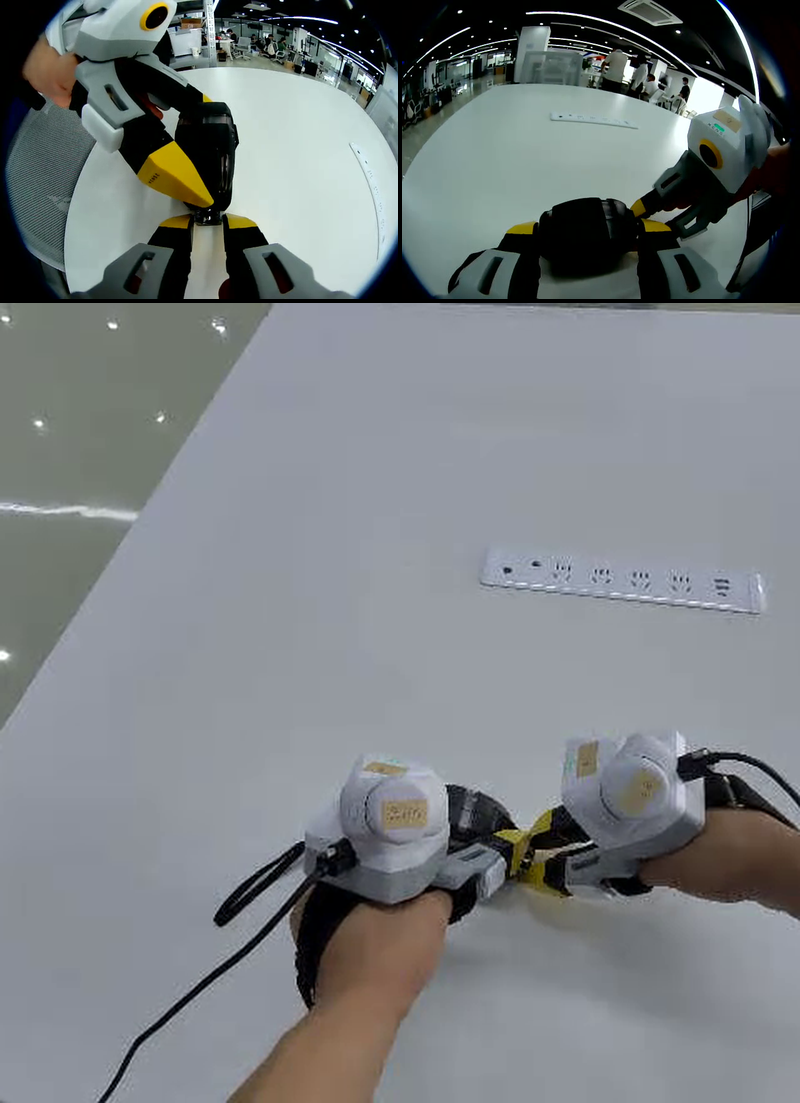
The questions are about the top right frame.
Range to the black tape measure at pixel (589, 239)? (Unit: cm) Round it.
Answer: Around 7 centimeters.
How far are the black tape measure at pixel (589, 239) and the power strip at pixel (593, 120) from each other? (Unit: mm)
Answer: approx 373 millimeters
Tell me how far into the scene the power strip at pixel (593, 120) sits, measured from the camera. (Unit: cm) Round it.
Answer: About 40 centimeters from the camera.
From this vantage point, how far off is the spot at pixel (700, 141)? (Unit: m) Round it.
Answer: Looks like 0.09 meters.
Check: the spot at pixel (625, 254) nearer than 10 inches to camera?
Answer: Yes
